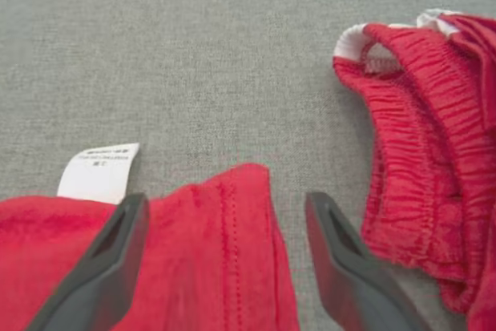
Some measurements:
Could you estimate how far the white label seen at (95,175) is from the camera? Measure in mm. about 161mm
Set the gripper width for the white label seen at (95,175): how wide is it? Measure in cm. about 2.6cm
